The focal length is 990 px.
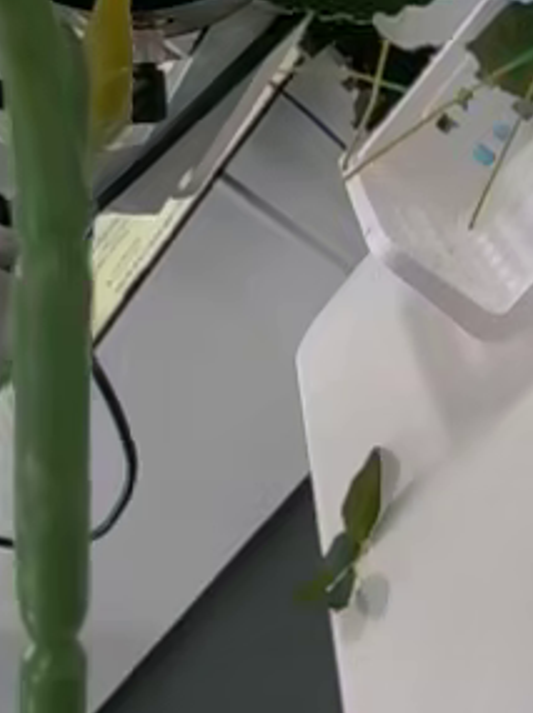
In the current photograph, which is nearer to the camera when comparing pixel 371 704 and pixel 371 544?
pixel 371 704

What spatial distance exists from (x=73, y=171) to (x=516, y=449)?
538mm

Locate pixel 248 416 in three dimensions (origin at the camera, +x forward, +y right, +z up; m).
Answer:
(2.765, -0.046, -0.169)

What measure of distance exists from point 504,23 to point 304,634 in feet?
5.989

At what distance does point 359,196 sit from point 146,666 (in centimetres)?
260.3

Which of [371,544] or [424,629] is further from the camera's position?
[371,544]

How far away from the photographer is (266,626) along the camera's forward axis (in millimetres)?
2525

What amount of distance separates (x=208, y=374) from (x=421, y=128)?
1.927m

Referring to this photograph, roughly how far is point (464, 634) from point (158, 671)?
2589mm

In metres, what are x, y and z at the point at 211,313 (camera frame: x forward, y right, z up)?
(2.622, -0.143, 0.111)

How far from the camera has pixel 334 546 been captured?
0.690 m

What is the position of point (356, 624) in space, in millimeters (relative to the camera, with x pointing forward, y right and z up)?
(614, 57, -168)

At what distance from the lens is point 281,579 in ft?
8.570

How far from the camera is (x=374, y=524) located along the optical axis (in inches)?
26.41

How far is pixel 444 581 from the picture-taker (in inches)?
21.97

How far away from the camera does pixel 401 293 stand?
0.888 meters

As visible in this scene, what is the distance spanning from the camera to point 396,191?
78.6cm

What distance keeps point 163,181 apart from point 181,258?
2.252m

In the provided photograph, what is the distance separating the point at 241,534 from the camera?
2924 mm

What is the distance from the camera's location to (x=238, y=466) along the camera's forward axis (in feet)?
9.282
